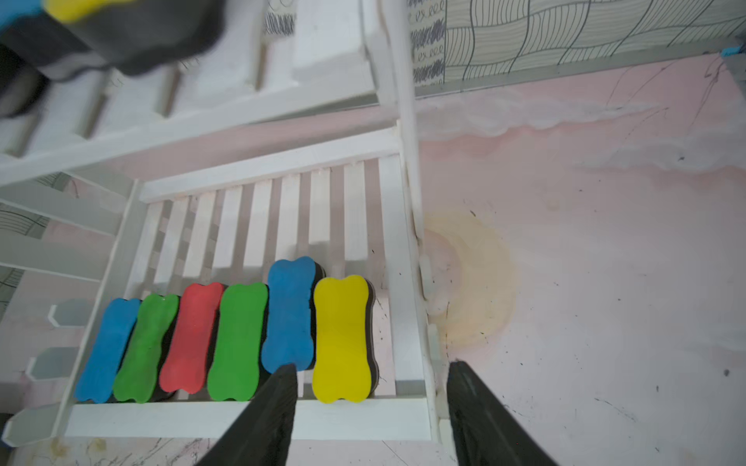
Q1. Determine whether the yellow eraser at (345, 371) is within 1 inch of the end-effector fingertips.
A: Yes
B: No
A1. B

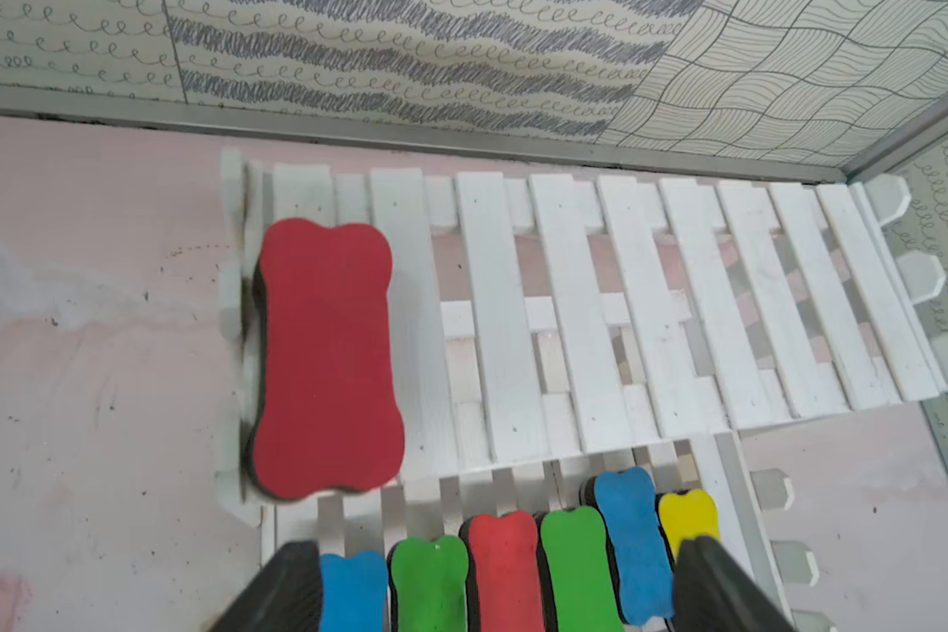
Q2. Determine whether the red eraser at (330, 436) is within 1 inch of the end-effector fingertips.
A: No
B: Yes
A2. A

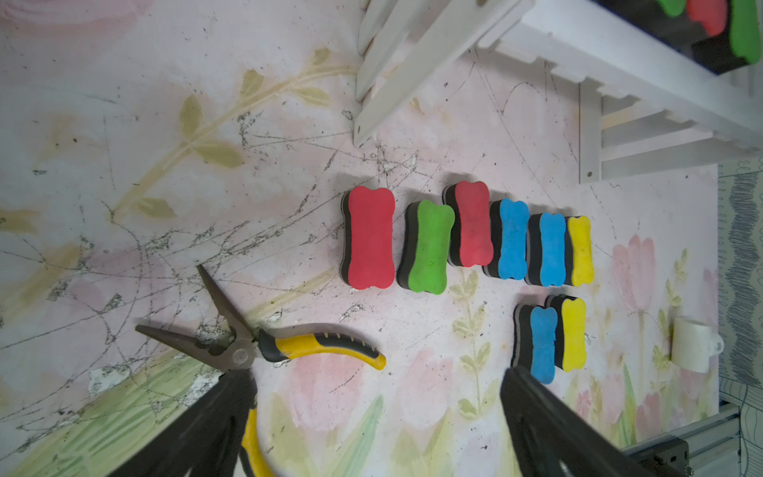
Q3. Determine whether the blue eraser at (544, 317) is within 4.1 inches of the end-effector fingertips.
A: Yes
B: No
A3. B

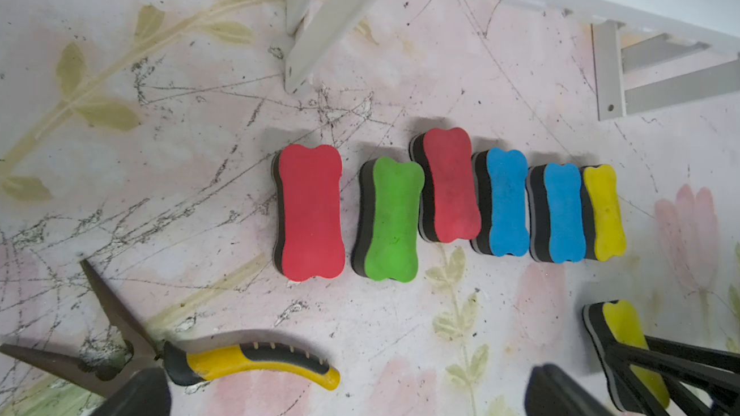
Q4. Determine whether the red bone-shaped whiteboard eraser at (307, 170) is within 8 inches of the end-effector fingertips.
A: Yes
B: No
A4. A

